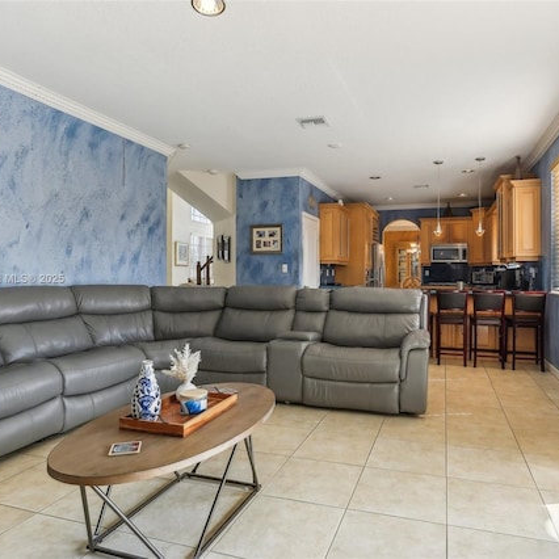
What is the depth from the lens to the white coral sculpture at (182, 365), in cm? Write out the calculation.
Edge pixels: (186, 343), (186, 384)
Real span across the view ≈ 20.8 cm
Apparent span = 384 - 343 = 41 px
Focal length ≈ 420 px
Depth = focal length · real span / apparent span = 420 · 20.8 / 41 = 213.1 cm
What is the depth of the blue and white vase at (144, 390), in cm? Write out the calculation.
Edge pixels: (146, 359), (145, 420)
Real span across the view ≈ 26.8 cm
Apparent span = √((146 - 145)² + (420 - 359)²) = 61 px
Depth = focal length · real span / apparent span = 420 · 26.8 / 61 = 184.5 cm
